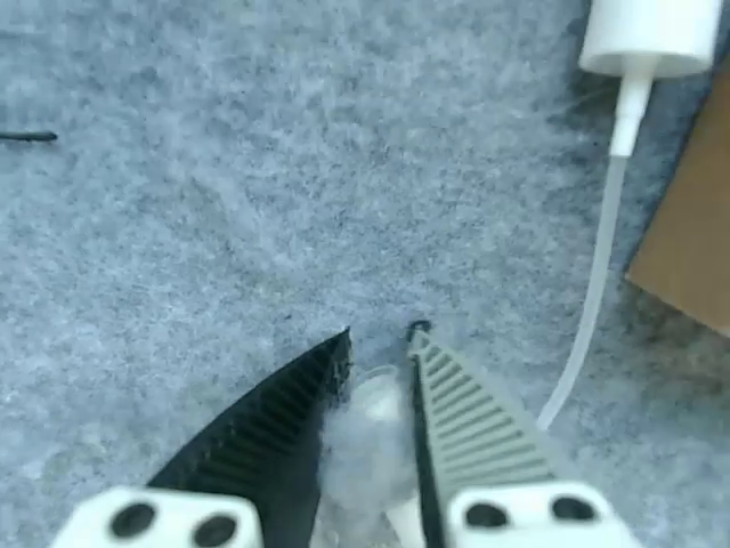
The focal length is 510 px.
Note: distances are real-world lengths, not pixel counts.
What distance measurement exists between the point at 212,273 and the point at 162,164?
2.7 cm

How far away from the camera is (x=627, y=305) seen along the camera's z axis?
0.124 meters

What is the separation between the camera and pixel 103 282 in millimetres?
126

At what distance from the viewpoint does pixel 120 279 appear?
0.412 feet

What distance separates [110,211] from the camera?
12.1 centimetres

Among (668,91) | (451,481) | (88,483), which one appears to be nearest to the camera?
(451,481)

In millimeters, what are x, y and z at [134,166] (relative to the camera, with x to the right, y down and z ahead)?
(-53, -25, 119)

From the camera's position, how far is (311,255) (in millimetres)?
123

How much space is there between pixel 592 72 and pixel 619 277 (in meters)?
0.047

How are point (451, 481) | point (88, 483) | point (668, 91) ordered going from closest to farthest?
1. point (451, 481)
2. point (668, 91)
3. point (88, 483)

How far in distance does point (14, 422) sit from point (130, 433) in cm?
3.1

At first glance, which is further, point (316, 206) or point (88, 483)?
point (88, 483)

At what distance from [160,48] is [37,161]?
0.129 ft

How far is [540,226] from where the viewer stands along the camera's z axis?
4.72 inches

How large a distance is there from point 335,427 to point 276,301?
0.108 feet

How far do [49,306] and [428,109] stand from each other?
4.05 inches

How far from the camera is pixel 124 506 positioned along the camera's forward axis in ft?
0.246

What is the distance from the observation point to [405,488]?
0.409 ft

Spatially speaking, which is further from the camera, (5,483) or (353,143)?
(5,483)

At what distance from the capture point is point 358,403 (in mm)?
122

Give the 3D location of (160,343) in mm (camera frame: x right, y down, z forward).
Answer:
(-51, 17, 130)

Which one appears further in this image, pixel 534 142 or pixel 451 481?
pixel 534 142

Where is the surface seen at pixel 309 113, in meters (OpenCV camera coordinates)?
(-0.012, -0.036, 0.115)
